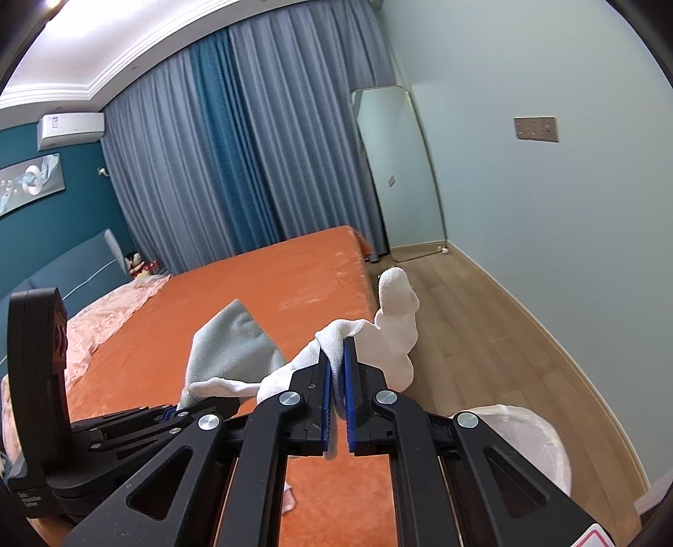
- At what distance from the camera does the spot at [371, 480] appear, in meters? Tell me briefly.
- About 0.31m.
- In this image, which is closer: the spot at [459, 279] or the spot at [395, 216]? Tell me briefly.
- The spot at [459, 279], by the look of it.
- How far is the spot at [416, 173] from me, looking through this camera, in meters? Answer in a sentence.
- It's roughly 1.91m from the lens.
- camera to the spot at [421, 205] distance pls
(Unit: meters) Tell me briefly.
- 2.01m from the camera.
- How far off is the spot at [371, 480] from the spot at [400, 262], in meters? Tell me briefly.
- 1.85m or so.
